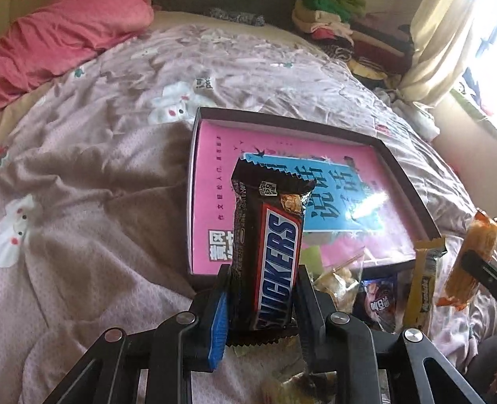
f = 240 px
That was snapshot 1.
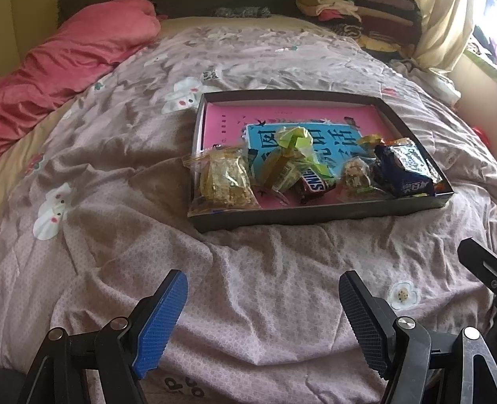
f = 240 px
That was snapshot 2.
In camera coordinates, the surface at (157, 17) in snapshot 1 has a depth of 108.5 centimetres.
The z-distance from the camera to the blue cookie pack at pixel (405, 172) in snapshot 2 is 20.4 centimetres.
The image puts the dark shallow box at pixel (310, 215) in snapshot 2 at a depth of 21.2 centimetres.
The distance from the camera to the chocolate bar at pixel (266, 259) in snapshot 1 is 9.8 centimetres.
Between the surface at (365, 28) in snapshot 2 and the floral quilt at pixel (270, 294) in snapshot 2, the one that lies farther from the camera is the surface at (365, 28) in snapshot 2.
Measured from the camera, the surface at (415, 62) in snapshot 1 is 127.0 centimetres away.
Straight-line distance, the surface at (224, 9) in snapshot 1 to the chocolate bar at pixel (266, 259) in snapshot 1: 198.7 centimetres.
